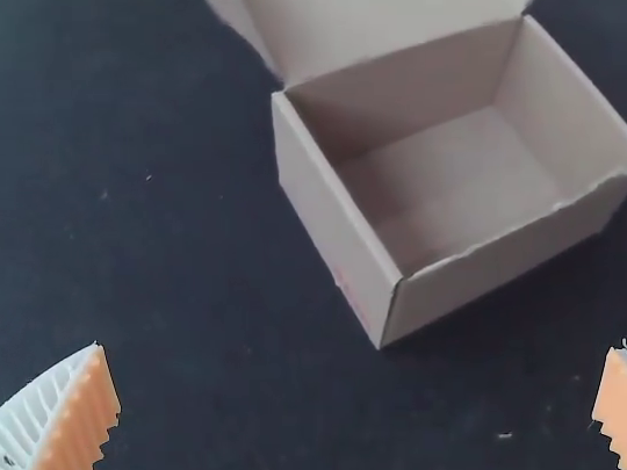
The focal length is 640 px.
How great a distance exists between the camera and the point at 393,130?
41.4cm

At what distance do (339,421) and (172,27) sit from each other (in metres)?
0.34

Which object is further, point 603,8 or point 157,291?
point 603,8

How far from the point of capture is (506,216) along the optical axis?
39.7 cm

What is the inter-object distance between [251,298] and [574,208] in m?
0.19

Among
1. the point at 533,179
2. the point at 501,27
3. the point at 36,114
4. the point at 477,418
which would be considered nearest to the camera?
the point at 477,418

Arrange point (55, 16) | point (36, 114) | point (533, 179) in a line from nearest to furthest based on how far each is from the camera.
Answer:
point (533, 179), point (36, 114), point (55, 16)

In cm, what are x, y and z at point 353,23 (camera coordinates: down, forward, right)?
(-12.2, 35.1, 2.1)

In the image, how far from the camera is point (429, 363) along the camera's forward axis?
351mm

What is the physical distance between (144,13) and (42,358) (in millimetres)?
306

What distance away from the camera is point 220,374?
1.145 ft

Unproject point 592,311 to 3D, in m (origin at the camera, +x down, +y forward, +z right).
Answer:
(0.047, 0.366, 0.173)

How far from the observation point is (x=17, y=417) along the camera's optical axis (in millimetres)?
100

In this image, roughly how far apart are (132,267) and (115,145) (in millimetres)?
100

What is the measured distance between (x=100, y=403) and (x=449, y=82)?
334 mm

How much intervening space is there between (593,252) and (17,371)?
0.38 meters

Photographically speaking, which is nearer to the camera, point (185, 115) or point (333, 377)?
point (333, 377)

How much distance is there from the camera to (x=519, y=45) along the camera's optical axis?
1.260 ft

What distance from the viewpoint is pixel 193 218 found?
39.9 cm

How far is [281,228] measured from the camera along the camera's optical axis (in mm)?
395

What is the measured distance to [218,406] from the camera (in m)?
0.34

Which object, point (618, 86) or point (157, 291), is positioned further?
point (618, 86)

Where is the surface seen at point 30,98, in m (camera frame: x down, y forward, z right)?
(-0.113, 0.458, -0.233)
